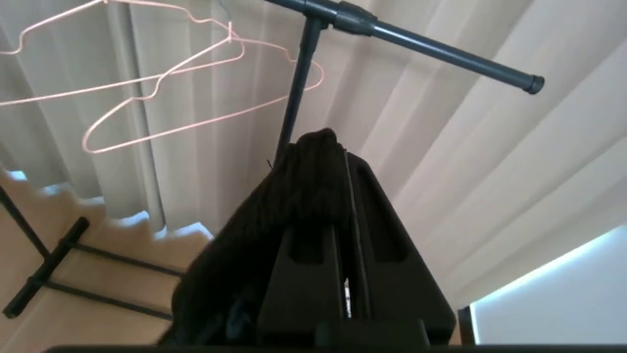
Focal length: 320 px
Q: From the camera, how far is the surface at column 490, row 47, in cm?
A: 62.5 cm from the camera.
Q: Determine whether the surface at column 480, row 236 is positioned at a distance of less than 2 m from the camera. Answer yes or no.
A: Yes
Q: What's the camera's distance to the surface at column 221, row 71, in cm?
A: Its depth is about 79.7 cm.
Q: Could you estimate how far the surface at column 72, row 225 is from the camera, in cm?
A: The surface at column 72, row 225 sits about 134.0 cm away.
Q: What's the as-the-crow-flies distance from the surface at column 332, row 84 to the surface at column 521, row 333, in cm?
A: Roughly 112.7 cm.
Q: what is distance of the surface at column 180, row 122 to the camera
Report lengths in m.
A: Its depth is about 0.968 m.
